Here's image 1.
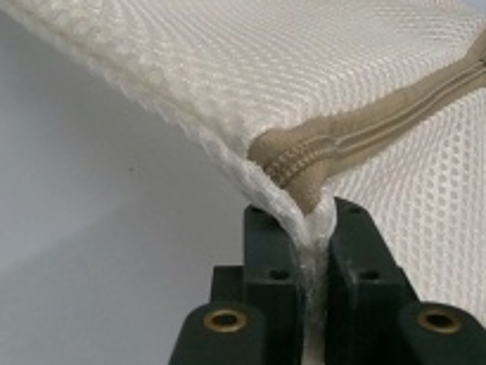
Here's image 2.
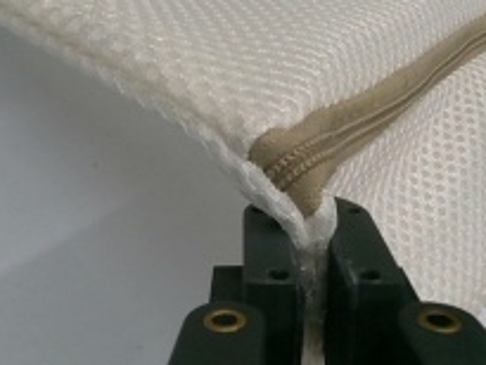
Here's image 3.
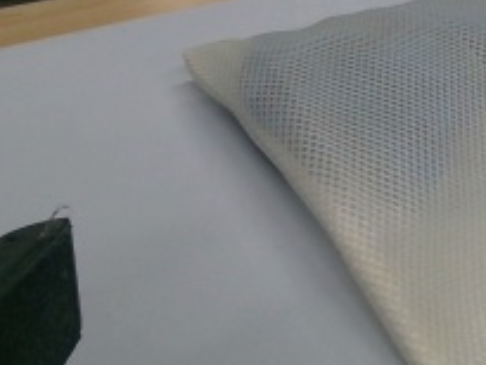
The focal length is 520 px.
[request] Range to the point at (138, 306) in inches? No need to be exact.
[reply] 9 inches
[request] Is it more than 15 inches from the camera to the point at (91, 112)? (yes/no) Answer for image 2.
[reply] No
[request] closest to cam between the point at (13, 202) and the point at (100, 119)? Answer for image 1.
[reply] The point at (13, 202)
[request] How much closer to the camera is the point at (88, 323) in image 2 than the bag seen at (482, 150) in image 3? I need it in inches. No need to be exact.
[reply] 6 inches
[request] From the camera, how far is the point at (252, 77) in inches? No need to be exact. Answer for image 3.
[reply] 11 inches
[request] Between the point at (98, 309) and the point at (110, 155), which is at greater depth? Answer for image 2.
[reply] The point at (110, 155)
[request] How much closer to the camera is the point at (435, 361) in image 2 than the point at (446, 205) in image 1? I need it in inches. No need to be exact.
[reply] 4 inches
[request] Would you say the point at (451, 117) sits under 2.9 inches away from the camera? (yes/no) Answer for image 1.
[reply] No
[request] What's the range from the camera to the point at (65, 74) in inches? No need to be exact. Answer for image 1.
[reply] 7 inches
